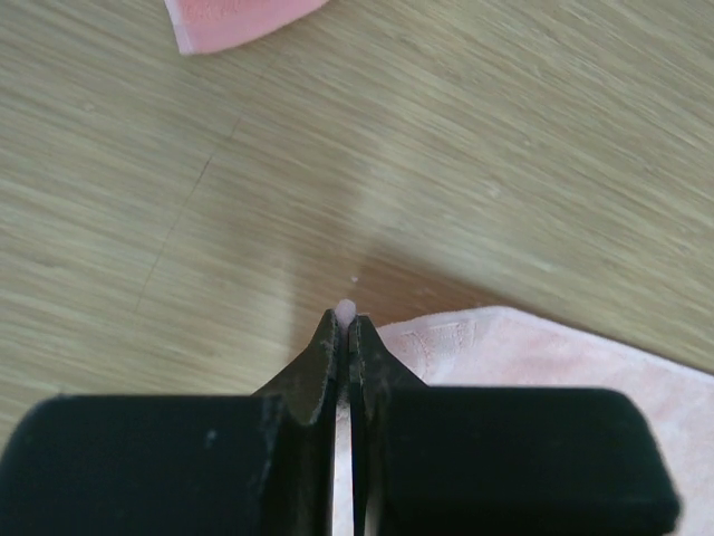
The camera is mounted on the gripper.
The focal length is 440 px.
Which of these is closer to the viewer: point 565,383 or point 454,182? point 454,182
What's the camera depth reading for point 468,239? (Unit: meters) 0.264 m
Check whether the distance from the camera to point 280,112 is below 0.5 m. yes
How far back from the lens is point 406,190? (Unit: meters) 0.250 m
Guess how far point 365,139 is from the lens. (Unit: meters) 0.239 m
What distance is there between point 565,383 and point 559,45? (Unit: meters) 0.214 m
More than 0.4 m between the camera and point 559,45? no
